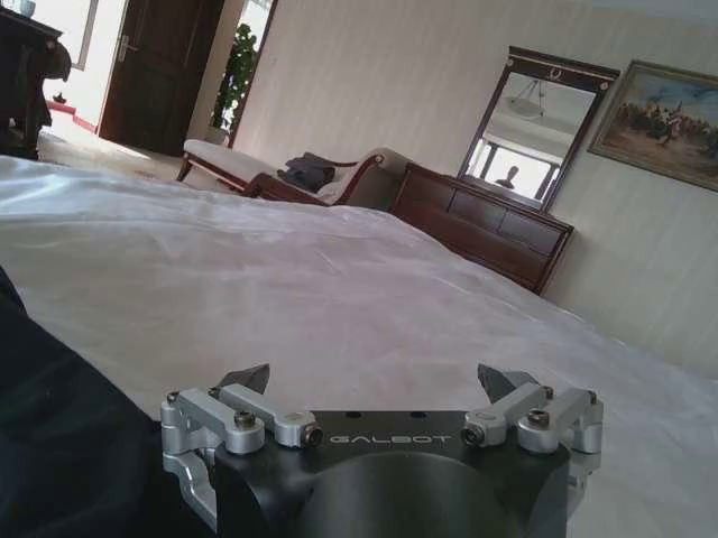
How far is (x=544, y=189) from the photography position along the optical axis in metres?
3.060

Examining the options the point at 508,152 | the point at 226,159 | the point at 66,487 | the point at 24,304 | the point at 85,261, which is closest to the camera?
the point at 66,487

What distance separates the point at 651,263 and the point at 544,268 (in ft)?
2.521

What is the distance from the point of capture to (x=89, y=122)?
423.0 centimetres

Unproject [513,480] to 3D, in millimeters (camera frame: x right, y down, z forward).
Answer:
(39, 50, 106)

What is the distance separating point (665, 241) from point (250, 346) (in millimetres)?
3170

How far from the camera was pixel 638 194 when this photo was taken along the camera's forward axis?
9.274ft

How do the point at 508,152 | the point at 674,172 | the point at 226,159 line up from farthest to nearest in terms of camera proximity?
the point at 226,159 > the point at 508,152 > the point at 674,172

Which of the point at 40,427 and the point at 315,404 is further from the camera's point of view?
the point at 315,404

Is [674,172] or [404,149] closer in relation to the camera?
[674,172]

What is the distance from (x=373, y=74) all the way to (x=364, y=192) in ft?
4.167

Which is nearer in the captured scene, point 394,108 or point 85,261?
point 85,261

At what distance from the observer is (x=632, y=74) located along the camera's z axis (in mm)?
2797

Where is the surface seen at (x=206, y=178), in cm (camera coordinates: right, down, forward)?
(-134.2, -85.9, 398.3)

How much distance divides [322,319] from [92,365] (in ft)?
0.824

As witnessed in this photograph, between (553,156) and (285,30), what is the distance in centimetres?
274.4

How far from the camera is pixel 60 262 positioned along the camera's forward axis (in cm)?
38.6

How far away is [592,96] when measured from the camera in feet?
9.467

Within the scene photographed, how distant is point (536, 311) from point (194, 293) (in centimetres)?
83.3

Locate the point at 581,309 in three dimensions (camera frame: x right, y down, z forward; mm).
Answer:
(1568, 256, 3009)

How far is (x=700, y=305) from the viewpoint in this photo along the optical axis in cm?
269.5

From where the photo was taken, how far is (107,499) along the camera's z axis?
0.618 feet

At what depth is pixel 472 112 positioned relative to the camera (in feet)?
10.881
